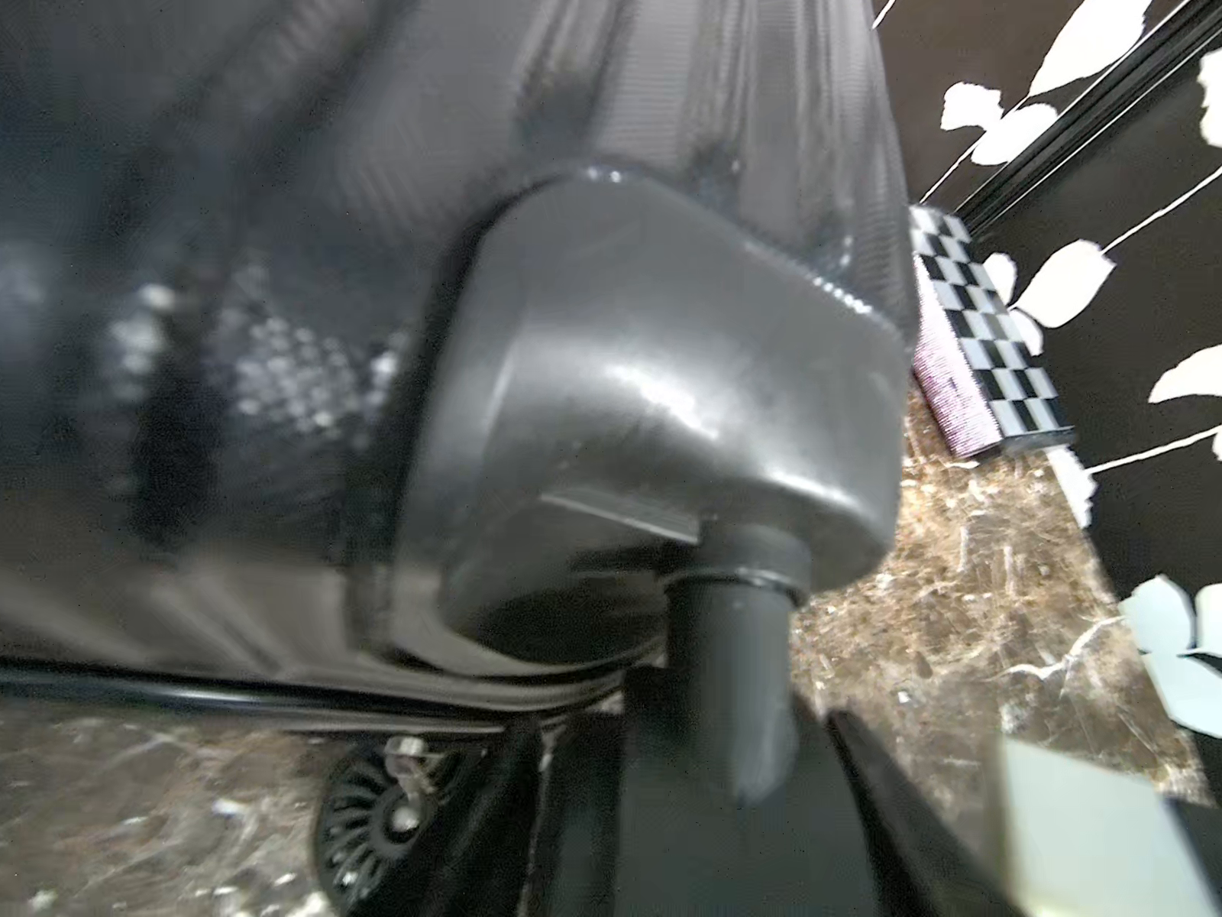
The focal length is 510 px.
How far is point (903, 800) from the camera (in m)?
0.070
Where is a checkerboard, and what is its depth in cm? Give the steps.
Position in the image: (1011, 377)
Endpoints: (927, 208), (1040, 447)
Span in pixels = sqrt((1040 - 927)**2 + (447 - 208)**2) = 264 px
Real span ~ 27.0 cm
Depth = focal length * real span / span in pixels = 510 * 27.0 / 264 = 52.2 cm
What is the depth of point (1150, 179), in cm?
50.4
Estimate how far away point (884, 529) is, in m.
0.069
